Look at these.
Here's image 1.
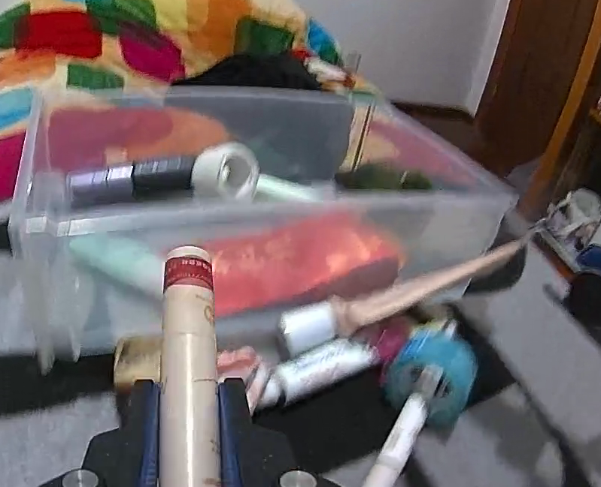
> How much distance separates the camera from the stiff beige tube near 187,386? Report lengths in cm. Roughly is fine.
Around 11cm
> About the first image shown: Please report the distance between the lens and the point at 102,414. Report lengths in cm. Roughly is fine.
Around 16cm
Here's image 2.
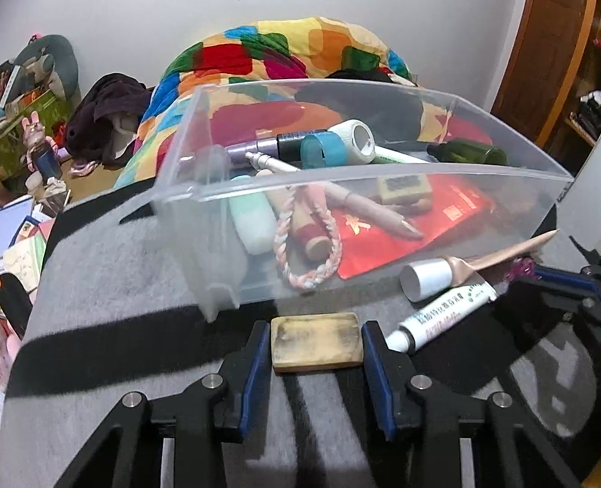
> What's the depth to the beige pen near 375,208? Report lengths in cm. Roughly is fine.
Around 11cm
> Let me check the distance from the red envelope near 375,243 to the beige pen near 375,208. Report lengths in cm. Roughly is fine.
Around 2cm
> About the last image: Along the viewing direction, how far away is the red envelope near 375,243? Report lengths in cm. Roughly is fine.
Around 13cm
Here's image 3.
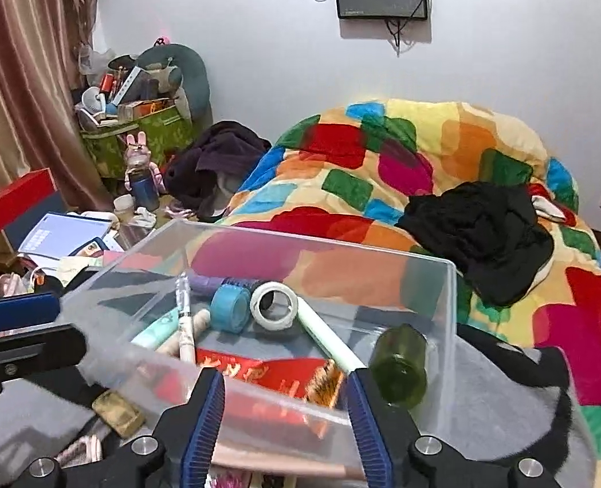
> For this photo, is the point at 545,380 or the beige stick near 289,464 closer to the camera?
The beige stick near 289,464
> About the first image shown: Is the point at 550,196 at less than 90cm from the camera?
No
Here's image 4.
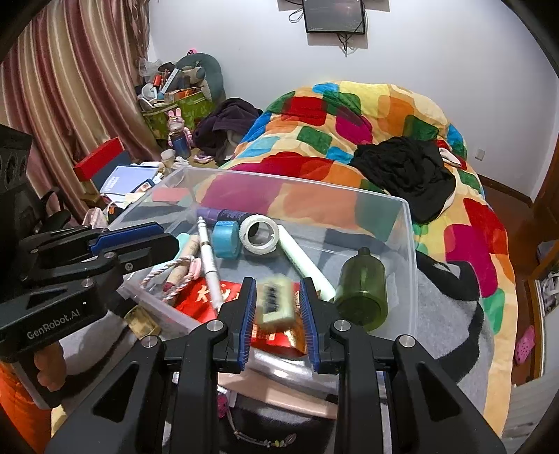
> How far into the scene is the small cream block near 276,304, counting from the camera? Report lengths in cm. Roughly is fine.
Around 14cm
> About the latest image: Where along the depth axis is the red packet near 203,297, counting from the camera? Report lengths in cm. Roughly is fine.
Around 19cm
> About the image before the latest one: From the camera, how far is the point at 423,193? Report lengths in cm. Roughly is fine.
Around 77cm
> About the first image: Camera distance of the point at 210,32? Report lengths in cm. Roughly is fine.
Around 86cm
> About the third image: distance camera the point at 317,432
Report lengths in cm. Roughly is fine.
Around 15cm
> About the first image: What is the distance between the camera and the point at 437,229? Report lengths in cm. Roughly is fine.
Around 23cm
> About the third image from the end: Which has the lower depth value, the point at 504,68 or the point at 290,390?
The point at 290,390
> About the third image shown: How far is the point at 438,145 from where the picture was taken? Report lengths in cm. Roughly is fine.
Around 79cm
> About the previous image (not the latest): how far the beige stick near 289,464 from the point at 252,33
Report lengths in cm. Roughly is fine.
Around 189cm
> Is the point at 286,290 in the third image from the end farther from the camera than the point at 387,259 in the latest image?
No
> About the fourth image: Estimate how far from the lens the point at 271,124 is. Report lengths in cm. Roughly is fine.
Around 67cm
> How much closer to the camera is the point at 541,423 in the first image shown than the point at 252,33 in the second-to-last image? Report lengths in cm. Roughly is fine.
137cm
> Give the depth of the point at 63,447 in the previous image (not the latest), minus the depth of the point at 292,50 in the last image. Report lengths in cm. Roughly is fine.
-97cm
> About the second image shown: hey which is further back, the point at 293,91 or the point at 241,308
The point at 293,91
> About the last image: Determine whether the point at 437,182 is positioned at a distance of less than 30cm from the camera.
No
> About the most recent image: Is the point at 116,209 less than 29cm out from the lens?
No
